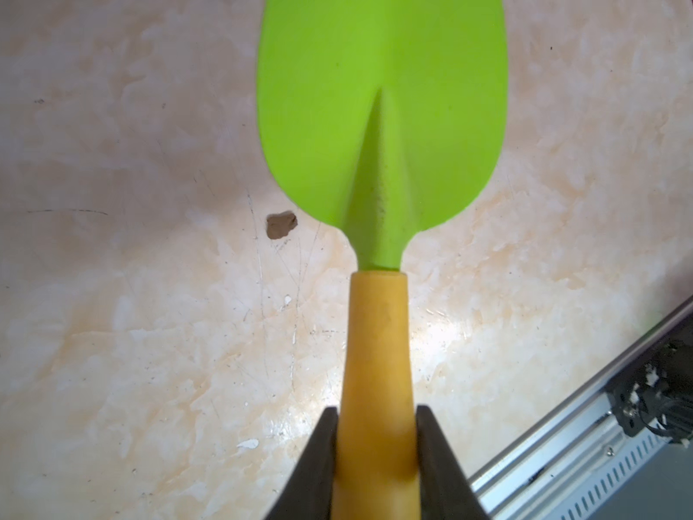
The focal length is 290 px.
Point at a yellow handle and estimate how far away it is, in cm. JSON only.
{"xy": [377, 468], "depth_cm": 6.9}
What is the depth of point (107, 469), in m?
0.225
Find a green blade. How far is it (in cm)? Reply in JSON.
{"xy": [383, 78], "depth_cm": 8.8}
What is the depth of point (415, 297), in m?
0.289
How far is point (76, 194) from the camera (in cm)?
21.7
